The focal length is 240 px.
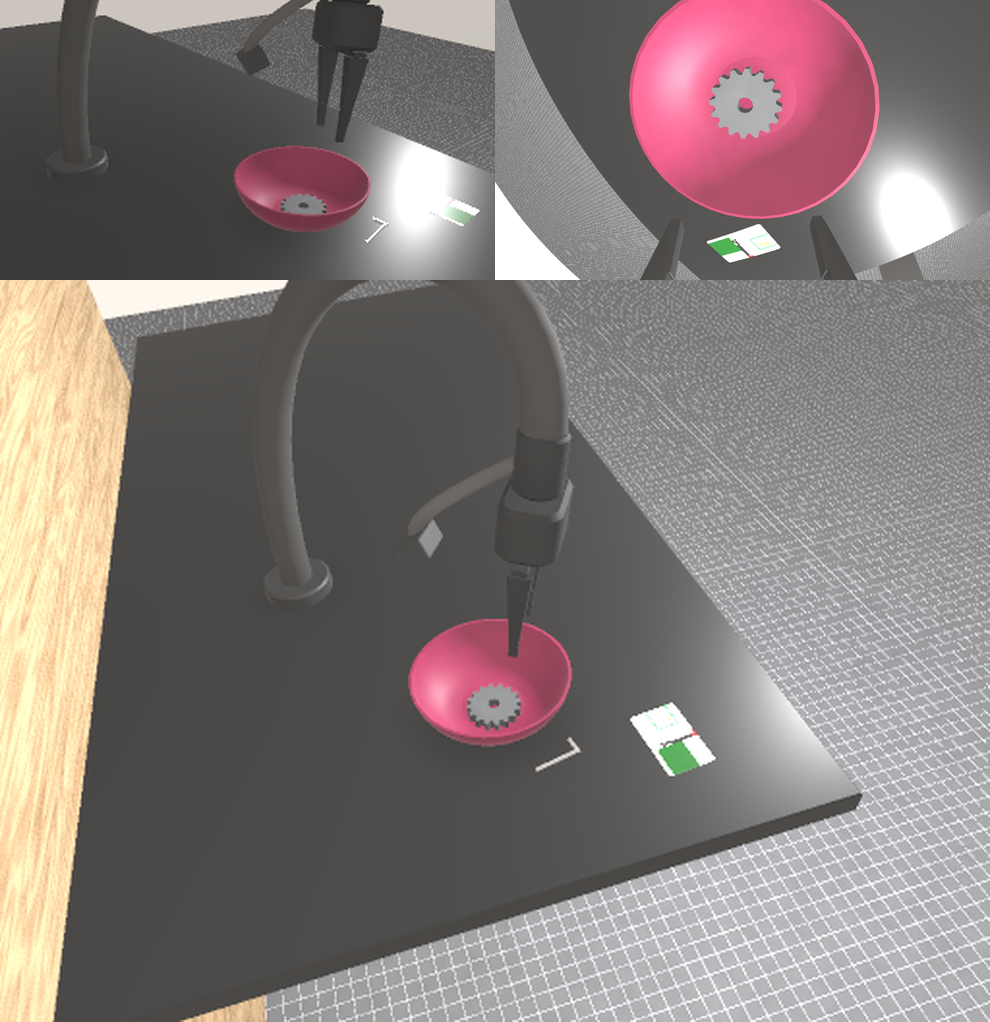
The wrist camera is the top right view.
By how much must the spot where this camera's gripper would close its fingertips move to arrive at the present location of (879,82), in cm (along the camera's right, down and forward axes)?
(11.7, -9.5, 6.1)

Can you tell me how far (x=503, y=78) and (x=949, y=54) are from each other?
111.05 inches

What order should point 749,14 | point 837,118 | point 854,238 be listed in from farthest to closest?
point 854,238 > point 837,118 > point 749,14

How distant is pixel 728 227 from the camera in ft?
0.918

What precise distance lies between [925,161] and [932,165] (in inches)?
0.58

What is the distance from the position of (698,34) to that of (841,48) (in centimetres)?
10.3

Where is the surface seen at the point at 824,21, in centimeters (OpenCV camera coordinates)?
(5.2, -7.5, 13.1)

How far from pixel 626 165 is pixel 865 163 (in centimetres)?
26.9

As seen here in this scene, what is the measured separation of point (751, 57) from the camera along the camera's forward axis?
184mm

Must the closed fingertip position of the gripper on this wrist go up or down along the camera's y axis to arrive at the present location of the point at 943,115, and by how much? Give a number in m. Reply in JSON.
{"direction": "up", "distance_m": 0.068}

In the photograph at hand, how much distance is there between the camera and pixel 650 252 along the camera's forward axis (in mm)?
1988

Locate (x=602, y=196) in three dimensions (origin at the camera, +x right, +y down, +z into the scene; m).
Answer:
(-1.200, 0.486, 1.734)

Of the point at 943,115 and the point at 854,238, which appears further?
the point at 854,238

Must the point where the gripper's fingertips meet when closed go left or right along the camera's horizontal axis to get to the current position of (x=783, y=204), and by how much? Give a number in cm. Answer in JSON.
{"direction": "right", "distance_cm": 3.2}

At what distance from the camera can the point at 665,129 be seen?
7.63 inches

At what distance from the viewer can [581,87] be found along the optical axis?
223 mm

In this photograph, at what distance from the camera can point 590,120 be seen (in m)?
0.241

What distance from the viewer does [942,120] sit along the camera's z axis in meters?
0.180

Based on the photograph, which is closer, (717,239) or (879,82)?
(879,82)

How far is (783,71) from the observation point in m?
0.185

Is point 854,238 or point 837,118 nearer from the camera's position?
point 837,118

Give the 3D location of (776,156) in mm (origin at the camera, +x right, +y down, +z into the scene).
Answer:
(32, 15, 213)

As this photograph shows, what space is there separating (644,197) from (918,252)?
233.3cm

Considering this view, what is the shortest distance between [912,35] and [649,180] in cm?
31.5

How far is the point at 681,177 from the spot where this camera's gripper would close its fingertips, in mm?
97

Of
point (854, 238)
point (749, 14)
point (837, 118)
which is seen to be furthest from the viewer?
point (854, 238)

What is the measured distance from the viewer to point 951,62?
154mm
